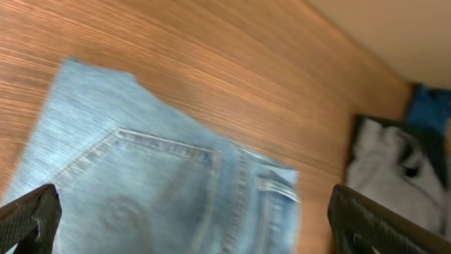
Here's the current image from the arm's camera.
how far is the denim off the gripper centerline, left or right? Best guess: 1.2 inches to the left.
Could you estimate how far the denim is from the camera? It's 11.5 inches away.
